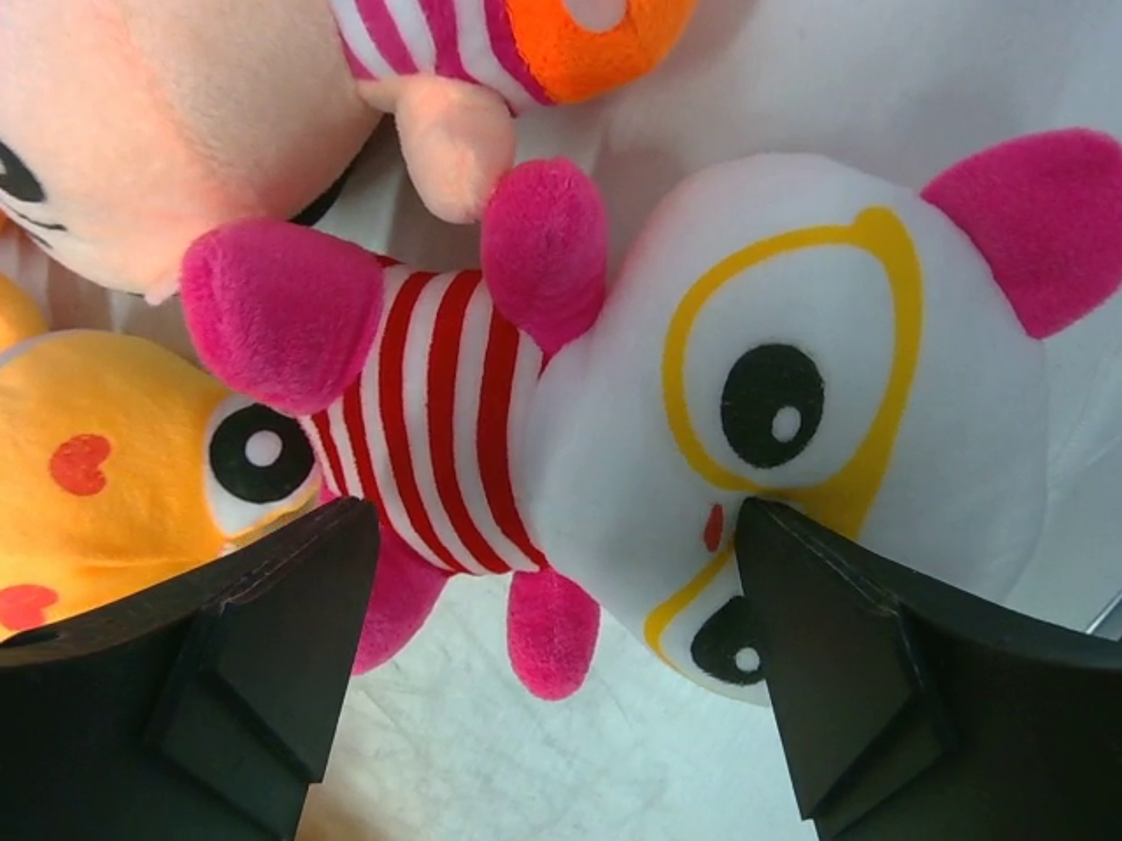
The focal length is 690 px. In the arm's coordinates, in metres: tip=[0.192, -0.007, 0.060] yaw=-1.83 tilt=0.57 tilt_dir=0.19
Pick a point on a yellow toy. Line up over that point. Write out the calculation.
Yellow toy: at (146, 472)
Where the gripper would land: (543, 504)
Gap right in the image ≈ -0.112 m
Gap up in the image ≈ -0.008 m (measured parallel to the ground, though from here the point appears above the landing spot)
Image right, in the arm's axes = (cos(yaw), sin(yaw)) = (cos(-1.83), sin(-1.83)) = (-0.256, -0.967)
Image up, in the arm's axes = (-sin(yaw), cos(yaw)) = (0.967, -0.256)
Move = gap right × image right + gap up × image up = -0.112 × (-0.256, -0.967) + (-0.008) × (0.967, -0.256) = (0.021, 0.110) m
Goal = tip + move = (0.192, -0.007) + (0.021, 0.110) = (0.213, 0.103) m
Length of the move = √(0.021² + 0.110²) = 0.112 m
Already lined up (within 0.02 m)? 0.112 ≥ 0.02, so no
